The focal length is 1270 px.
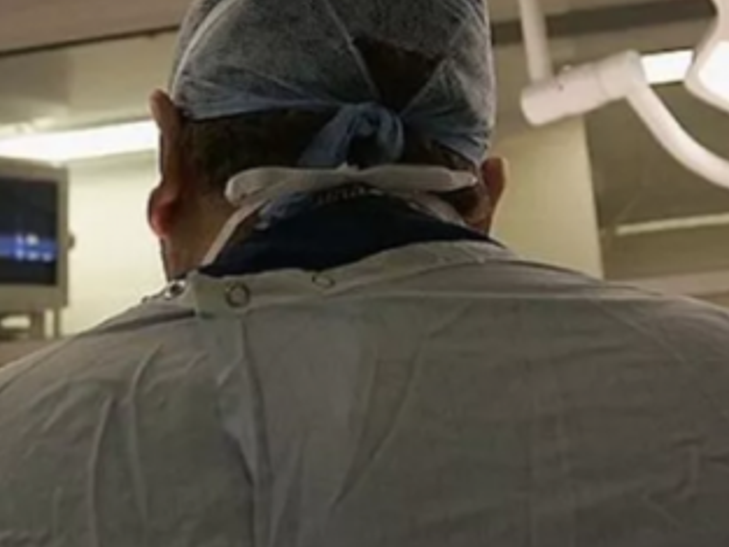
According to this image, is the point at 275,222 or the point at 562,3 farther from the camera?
the point at 562,3

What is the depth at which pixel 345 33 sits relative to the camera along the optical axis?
2.53 ft

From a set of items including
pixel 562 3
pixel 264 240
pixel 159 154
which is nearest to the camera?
pixel 264 240

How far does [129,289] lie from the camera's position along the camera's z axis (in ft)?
8.12

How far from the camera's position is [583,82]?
5.64 feet

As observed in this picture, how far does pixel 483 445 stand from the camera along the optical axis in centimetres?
60

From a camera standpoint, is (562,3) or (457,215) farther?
(562,3)

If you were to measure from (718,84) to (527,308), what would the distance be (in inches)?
45.0

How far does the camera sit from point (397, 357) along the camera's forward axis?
63 cm

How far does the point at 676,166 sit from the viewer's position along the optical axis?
234 centimetres

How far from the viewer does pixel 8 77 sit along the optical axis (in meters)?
2.72

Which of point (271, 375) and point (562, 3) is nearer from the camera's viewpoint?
point (271, 375)

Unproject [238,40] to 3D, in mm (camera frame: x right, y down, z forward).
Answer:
(-77, -140, 774)

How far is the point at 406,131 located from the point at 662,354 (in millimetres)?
223

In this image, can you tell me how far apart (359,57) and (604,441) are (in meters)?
0.29

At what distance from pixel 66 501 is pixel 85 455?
1.0 inches

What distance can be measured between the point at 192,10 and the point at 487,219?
0.25 metres

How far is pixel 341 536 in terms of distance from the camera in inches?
22.1

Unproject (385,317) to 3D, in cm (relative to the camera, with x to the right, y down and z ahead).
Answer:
(1, 2, 64)

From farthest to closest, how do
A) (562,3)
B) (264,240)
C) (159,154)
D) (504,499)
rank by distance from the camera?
(562,3) > (159,154) > (264,240) > (504,499)

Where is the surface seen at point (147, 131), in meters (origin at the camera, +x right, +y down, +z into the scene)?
(-0.42, -0.27, 2.46)

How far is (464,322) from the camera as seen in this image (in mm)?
650

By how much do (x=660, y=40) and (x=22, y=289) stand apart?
1292 mm
